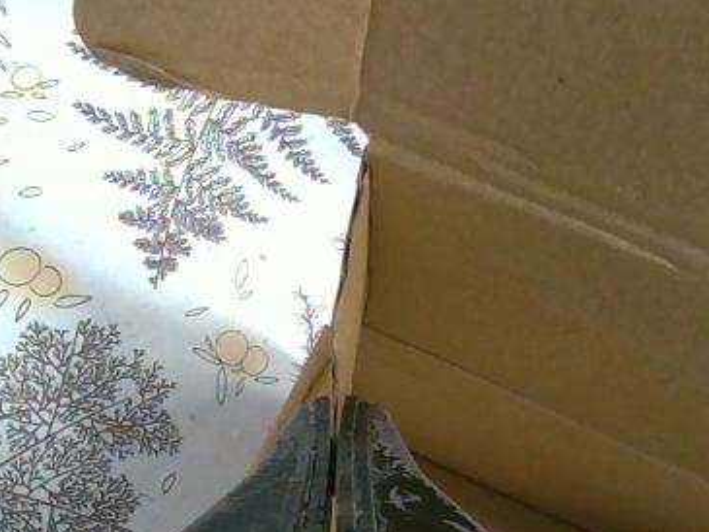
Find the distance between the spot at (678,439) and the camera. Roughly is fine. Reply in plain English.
The depth of the spot at (678,439) is 0.17 m.
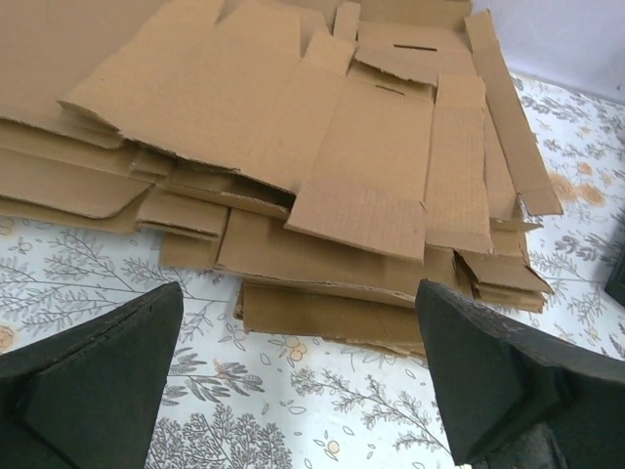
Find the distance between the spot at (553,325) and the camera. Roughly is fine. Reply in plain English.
The depth of the spot at (553,325) is 0.35 m.
